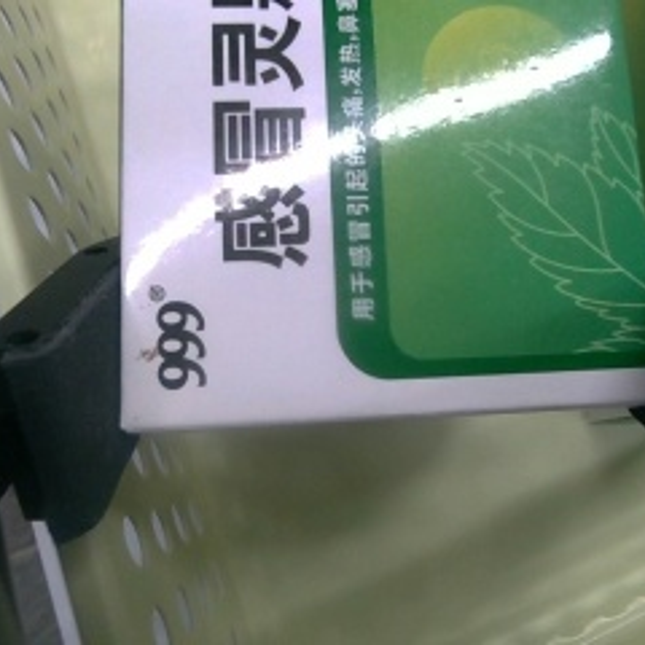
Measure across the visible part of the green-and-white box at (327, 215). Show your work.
True size ≈ 6.9 cm
Edge pixels: (124, 215), (643, 215)
Size in pixels = 643 − 124 = 519 px
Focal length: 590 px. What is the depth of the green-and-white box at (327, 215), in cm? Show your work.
Depth = focal length × true size ÷ size in pixels = 590 × 6.9 ÷ 519 = 7.8 cm
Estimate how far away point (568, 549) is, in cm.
16.6
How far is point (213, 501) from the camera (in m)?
0.159
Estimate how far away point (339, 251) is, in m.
0.074
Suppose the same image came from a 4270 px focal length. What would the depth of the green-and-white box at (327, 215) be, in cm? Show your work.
Depth = focal length × true size ÷ size in pixels = 4270 × 6.9 ÷ 519 = 56.8 cm
